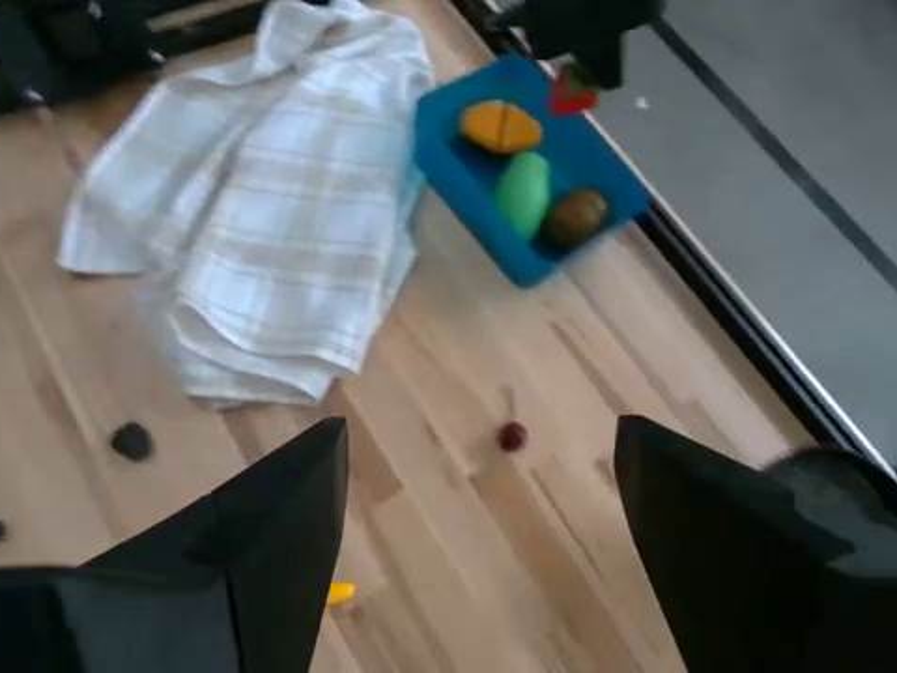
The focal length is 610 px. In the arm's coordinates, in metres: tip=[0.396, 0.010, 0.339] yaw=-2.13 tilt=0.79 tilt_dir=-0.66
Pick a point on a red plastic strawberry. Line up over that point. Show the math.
Red plastic strawberry: at (576, 86)
Where the gripper would land: (395, 564)
Gap right in the image ≈ 0.092 m
Gap up in the image ≈ 0.258 m
Image right, in the arm's axes = (cos(yaw), sin(yaw)) = (cos(-2.13), sin(-2.13)) = (-0.531, -0.848)
Image up, in the arm's axes = (-sin(yaw), cos(yaw)) = (0.848, -0.531)
Move = gap right × image right + gap up × image up = 0.092 × (-0.531, -0.848) + 0.258 × (0.848, -0.531) = (0.170, -0.215) m
Target = tip + move = (0.396, 0.010) + (0.170, -0.215) = (0.566, -0.205) m
Length of the move = √(0.170² + (-0.215)²) = 0.274 m
Lined up before the move (within 0.02 m)? 0.274 ≥ 0.02, so no
